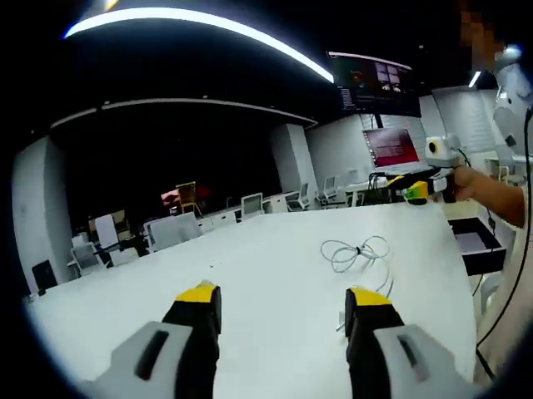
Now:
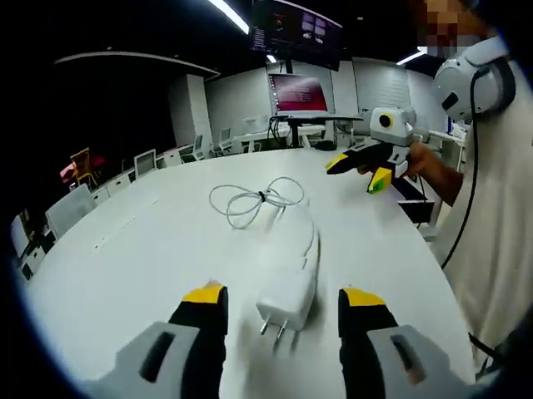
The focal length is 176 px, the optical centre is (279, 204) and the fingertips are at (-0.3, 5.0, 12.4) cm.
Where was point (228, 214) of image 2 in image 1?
[332, 261]
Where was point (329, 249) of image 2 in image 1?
[398, 290]
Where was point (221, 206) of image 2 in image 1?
[328, 255]
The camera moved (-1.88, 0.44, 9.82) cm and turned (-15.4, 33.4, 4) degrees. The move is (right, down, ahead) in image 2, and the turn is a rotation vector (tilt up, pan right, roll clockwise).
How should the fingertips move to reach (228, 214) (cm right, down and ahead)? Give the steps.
In image 1: (332, 261)
Lens distortion: small
With the camera's turn undone = (332, 261) rotated by (15.4, -33.4, -4) degrees = (228, 210)
Disparity in y = 210 − 214 = -4 px, too small to triangulate
Depth by eye ≈ 27.7 cm
Right of the camera ≈ -8.3 cm
Down from the camera ≈ 1.6 cm
From the fingertips = (right, down, depth) − fingertips = (-8.3, 1.6, 27.7) − (-0.3, 5.0, 12.4) = (-8.0, -3.4, 15.3) cm
Would the fingertips close on that exact spot? no
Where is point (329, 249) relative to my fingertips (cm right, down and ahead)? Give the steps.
In image 1: (398, 290)
Lens distortion: too large to triangulate
Depth by eye ≈ 19.1 cm
Right of the camera ≈ 5.7 cm
Down from the camera ≈ 5.1 cm
From the fingertips = (right, down, depth) − fingertips = (5.7, 5.1, 19.1) − (-0.3, 5.0, 12.4) = (6.0, 0.1, 6.7) cm
Would the fingertips close on that exact spot? no
